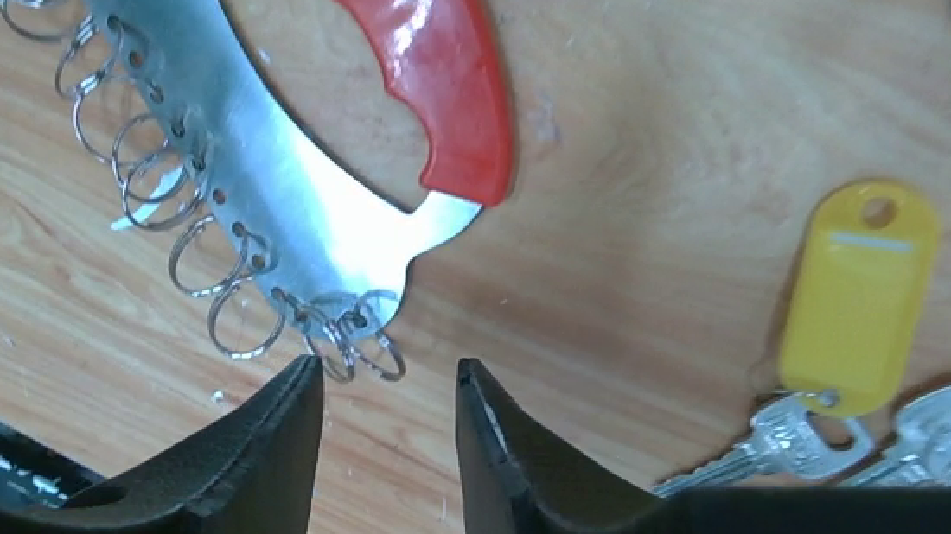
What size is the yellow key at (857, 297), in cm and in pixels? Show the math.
Real size ≈ 4.9 cm
Edges: (828, 416), (887, 181)
Apparent size = sqrt((887 - 828)^2 + (416 - 181)^2) = 242 px
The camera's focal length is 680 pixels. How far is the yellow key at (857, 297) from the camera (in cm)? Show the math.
Distance from the camera = focal length * real size / apparent size = 680 * 4.9 / 242 = 13.8 cm
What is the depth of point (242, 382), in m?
0.203
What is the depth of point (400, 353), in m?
0.183
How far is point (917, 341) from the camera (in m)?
0.143
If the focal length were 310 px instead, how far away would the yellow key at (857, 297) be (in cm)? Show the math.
Distance from the camera = focal length * real size / apparent size = 310 * 4.9 / 242 = 6.3 cm
